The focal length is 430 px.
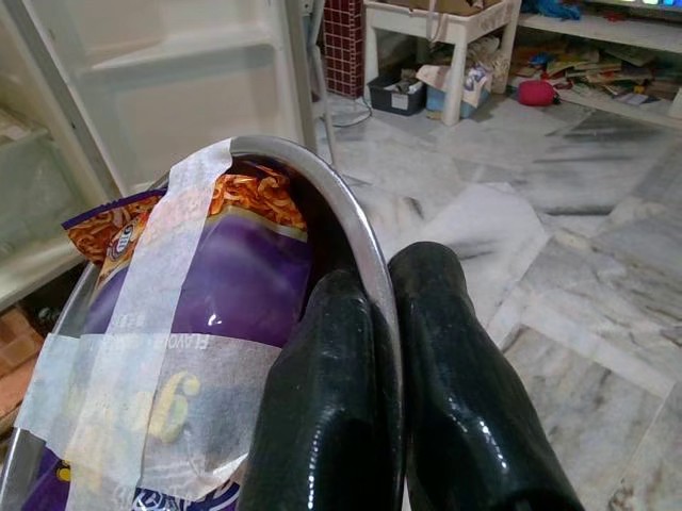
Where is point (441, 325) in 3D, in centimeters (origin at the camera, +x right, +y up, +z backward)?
(1.6, -1.2, -6.6)

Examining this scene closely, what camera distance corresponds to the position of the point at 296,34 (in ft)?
2.332

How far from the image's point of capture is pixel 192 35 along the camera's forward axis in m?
0.698

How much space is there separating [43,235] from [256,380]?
3.272 feet

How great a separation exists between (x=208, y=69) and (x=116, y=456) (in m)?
0.754

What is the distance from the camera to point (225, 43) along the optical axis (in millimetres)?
699

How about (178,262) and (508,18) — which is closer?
(178,262)

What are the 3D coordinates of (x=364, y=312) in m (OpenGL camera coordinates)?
(0.005, -0.011, -0.075)

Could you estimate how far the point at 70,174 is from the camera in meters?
0.882

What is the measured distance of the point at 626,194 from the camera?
4.184 ft

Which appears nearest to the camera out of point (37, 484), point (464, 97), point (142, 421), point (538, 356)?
point (142, 421)

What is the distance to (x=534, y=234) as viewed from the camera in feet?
3.850

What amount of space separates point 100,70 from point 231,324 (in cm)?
72.1

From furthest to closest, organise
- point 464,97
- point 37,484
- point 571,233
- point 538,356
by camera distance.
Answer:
point 464,97, point 571,233, point 538,356, point 37,484

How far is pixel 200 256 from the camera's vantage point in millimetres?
111

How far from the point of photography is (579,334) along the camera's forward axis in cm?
94.9

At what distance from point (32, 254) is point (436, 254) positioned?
102.2 cm

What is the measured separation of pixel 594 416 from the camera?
832mm

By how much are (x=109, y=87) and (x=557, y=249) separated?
1.085 meters

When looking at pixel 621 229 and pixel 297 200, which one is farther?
pixel 621 229

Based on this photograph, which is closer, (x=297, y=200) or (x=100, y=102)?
(x=297, y=200)

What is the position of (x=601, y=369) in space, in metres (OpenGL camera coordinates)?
(0.557, -0.251, -0.893)

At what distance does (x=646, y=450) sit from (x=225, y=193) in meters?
0.985
